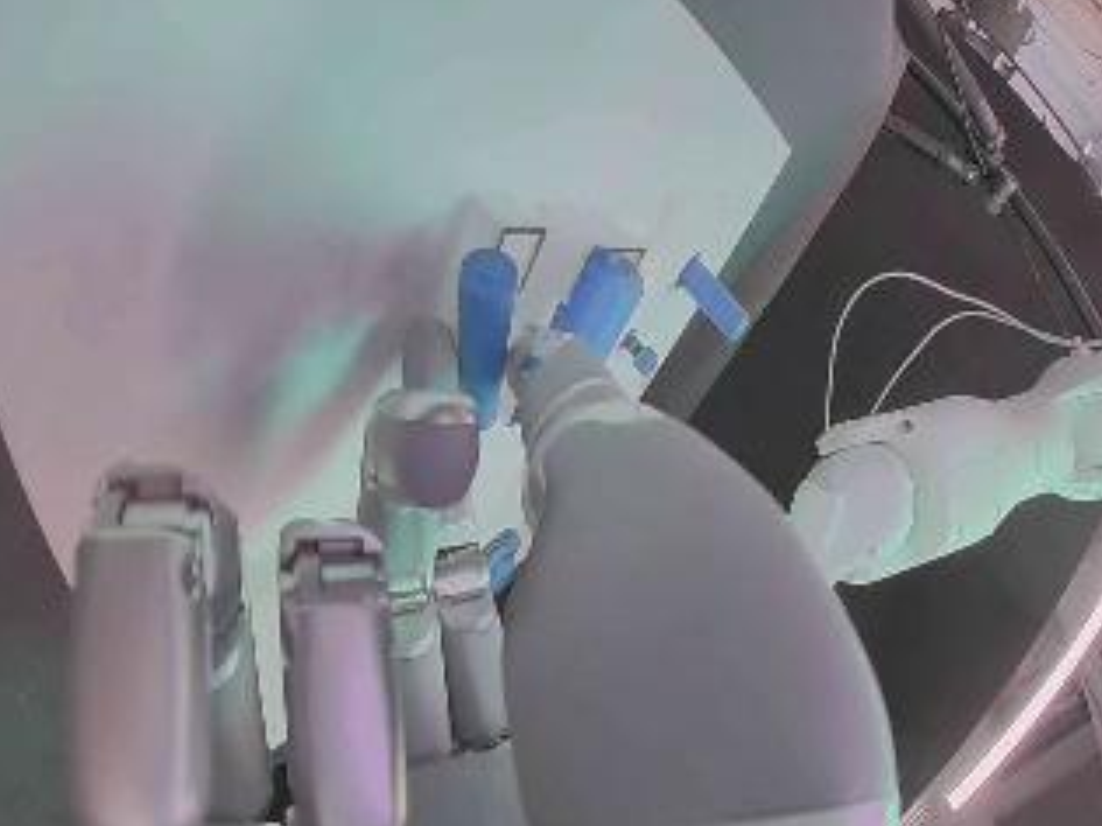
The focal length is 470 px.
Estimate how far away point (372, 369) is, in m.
0.13
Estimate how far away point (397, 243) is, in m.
0.10
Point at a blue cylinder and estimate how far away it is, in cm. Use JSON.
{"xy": [606, 292], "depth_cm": 14.4}
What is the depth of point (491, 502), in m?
0.28
